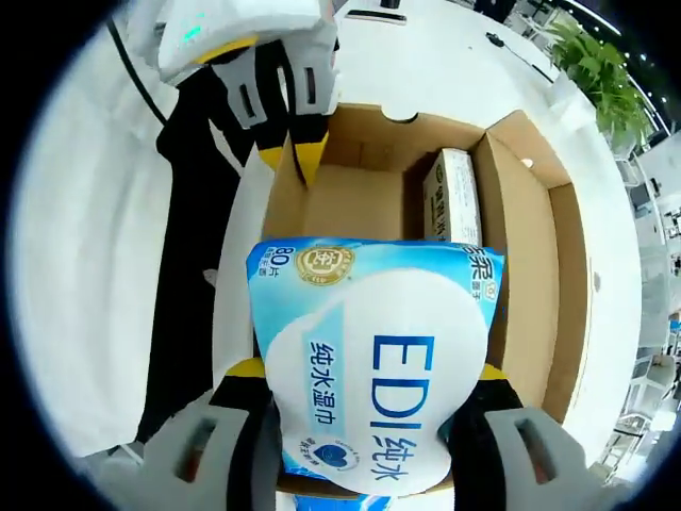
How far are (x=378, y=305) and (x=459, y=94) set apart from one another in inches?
15.73

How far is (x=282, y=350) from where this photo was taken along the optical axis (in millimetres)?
67

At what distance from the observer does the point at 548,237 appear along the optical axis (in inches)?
6.85

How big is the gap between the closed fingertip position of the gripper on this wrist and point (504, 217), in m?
0.126

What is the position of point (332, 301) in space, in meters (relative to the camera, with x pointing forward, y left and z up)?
(0.065, 0.007, -0.012)

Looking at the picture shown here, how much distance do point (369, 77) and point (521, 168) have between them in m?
0.260

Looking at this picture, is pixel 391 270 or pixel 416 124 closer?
pixel 391 270

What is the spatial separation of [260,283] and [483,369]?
98 millimetres

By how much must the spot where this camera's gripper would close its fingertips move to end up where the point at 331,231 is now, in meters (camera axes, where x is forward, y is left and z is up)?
(0.084, 0.034, 0.084)

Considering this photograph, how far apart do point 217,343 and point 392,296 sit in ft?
0.692

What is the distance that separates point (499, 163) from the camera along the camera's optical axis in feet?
0.459

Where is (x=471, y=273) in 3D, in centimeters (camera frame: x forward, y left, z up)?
(6.8, -3.9, -0.4)

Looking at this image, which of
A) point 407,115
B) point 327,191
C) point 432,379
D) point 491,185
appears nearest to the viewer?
point 432,379

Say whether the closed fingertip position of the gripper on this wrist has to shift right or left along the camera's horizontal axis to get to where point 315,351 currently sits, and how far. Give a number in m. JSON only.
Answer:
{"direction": "left", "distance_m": 0.024}

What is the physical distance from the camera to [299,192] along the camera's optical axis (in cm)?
18.1

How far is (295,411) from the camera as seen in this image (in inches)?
2.63

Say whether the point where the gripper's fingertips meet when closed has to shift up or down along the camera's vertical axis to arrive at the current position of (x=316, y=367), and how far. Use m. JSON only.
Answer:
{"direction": "up", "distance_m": 0.022}

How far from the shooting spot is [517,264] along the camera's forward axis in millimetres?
131

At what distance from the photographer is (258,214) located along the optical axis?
216mm

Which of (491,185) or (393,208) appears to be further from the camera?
(393,208)

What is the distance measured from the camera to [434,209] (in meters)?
0.188

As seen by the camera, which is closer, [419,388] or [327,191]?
[419,388]

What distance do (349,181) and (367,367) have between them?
19.6 cm

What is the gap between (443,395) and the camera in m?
0.061

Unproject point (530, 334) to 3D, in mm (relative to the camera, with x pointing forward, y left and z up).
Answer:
(137, -144, -60)

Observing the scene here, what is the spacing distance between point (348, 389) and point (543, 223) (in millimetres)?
235

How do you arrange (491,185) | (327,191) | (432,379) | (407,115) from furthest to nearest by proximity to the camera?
(407,115)
(327,191)
(491,185)
(432,379)
